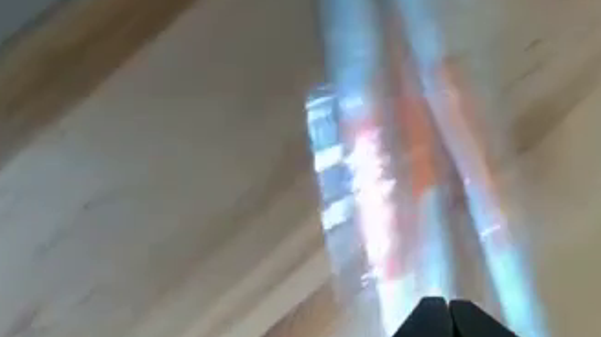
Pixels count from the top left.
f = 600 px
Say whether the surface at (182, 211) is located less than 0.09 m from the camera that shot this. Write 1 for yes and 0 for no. 0
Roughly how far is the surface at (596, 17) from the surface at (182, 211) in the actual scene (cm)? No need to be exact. About 14 cm, straight-line.
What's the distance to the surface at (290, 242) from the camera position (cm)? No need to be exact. Somewhere near 19 cm.
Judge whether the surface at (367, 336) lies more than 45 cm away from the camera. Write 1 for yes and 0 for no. 0
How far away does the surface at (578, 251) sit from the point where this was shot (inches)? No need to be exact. It's about 7 in away.
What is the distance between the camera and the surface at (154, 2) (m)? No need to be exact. I'd say 0.18 m.
